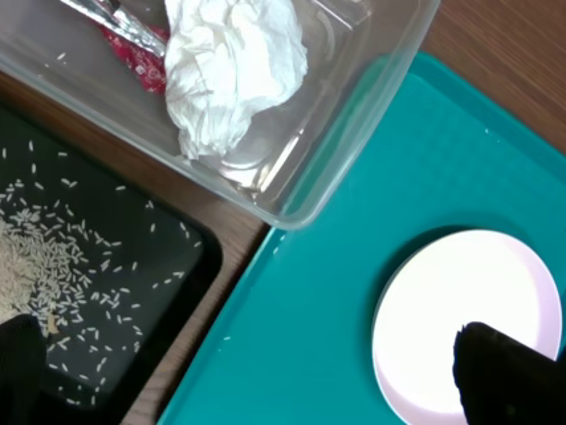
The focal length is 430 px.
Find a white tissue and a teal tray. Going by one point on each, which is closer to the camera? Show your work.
White tissue: pixel (237, 52), depth ≈ 29.4 cm
Teal tray: pixel (455, 171), depth ≈ 38.5 cm
Depths: 29.4 < 38.5
Closer: white tissue
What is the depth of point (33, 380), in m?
0.092
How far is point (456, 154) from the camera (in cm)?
38.4
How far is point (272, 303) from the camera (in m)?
0.360
